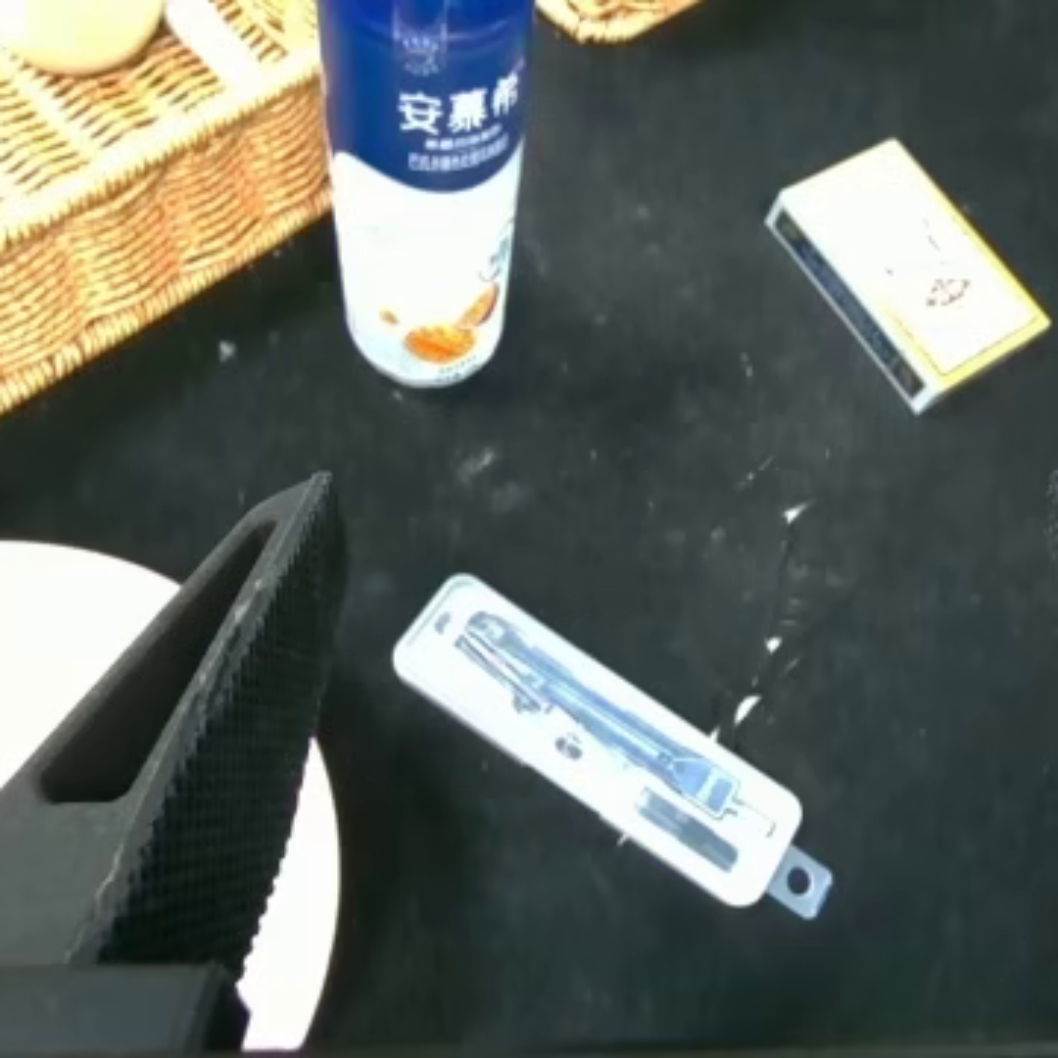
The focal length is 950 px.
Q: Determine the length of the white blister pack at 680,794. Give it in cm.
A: 14.5
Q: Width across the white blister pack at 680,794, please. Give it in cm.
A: 3.5
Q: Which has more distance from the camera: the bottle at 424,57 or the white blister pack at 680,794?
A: white blister pack
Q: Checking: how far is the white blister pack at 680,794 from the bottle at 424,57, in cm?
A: 19.8
